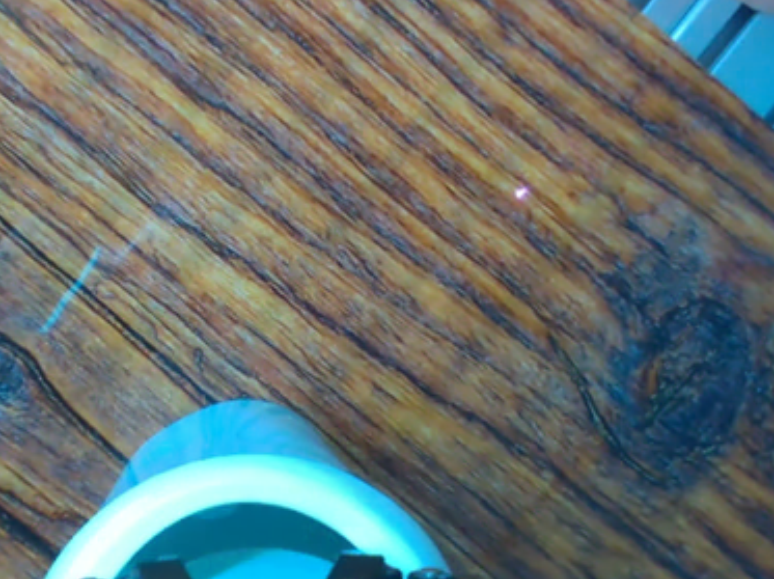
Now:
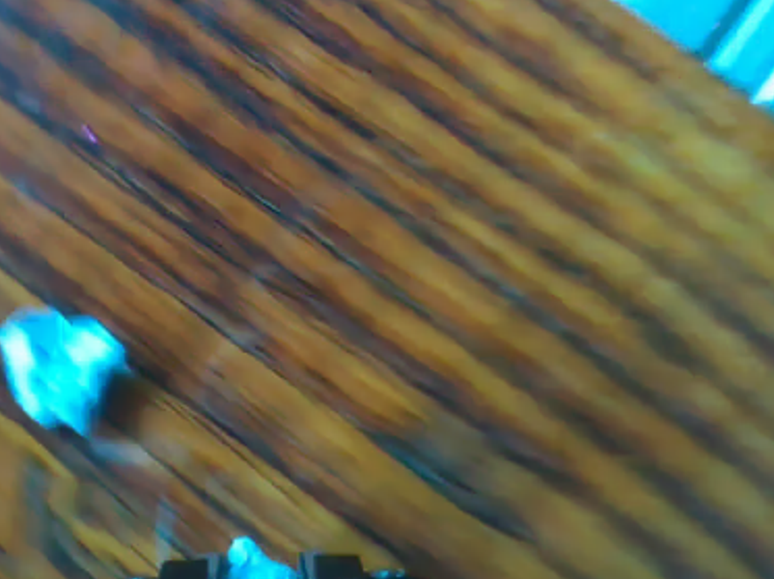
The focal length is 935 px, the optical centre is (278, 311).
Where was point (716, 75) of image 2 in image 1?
out of view
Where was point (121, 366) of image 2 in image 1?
out of view
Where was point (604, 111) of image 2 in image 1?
out of view
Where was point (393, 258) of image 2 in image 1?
out of view
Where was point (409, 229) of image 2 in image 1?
out of view
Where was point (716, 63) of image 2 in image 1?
out of view
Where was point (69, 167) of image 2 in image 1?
out of view
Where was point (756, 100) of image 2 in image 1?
out of view
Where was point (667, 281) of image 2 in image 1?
out of view
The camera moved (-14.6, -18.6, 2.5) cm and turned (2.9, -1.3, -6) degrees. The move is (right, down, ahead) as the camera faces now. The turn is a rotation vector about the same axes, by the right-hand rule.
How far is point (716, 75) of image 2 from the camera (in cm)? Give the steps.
Match in image 1: out of view, so can't triangulate
Depth: about 34.8 cm
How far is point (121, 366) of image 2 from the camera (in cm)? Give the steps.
Match in image 1: out of view, so can't triangulate
Depth: about 35.0 cm
